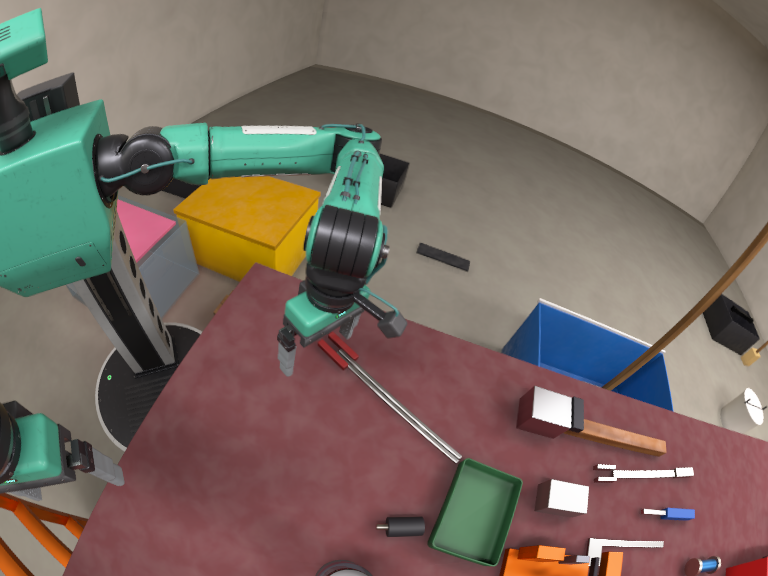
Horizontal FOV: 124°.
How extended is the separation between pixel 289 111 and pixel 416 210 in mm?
2000

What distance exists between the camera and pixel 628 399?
77.2 centimetres

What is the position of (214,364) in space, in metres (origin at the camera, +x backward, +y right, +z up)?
(-0.648, -0.342, -0.154)

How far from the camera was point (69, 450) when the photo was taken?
1.00 meters

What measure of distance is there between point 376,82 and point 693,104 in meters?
4.85

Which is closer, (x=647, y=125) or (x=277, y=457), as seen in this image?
(x=277, y=457)

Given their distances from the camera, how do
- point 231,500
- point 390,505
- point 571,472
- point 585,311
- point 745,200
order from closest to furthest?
point 231,500 < point 390,505 < point 571,472 < point 585,311 < point 745,200

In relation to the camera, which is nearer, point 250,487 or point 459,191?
point 250,487

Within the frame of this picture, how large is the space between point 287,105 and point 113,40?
6.906 feet

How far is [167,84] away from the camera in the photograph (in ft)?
7.79

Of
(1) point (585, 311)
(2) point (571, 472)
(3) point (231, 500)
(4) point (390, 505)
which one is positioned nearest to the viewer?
(3) point (231, 500)

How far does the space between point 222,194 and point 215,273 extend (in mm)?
438

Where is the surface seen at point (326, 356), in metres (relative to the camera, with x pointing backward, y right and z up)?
(-0.716, -0.119, -0.141)

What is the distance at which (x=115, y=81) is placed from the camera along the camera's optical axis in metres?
1.82

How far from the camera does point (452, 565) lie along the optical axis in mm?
477

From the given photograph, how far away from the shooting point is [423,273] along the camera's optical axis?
6.934ft

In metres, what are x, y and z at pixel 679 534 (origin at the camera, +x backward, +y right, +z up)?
(-0.513, 0.748, -0.624)

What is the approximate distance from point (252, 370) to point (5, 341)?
1.97 m

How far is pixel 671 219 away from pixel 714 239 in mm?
1325

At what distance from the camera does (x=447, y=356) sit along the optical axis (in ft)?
2.53

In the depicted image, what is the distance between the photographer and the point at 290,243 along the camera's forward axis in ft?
5.59

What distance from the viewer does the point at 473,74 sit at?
14.281 ft
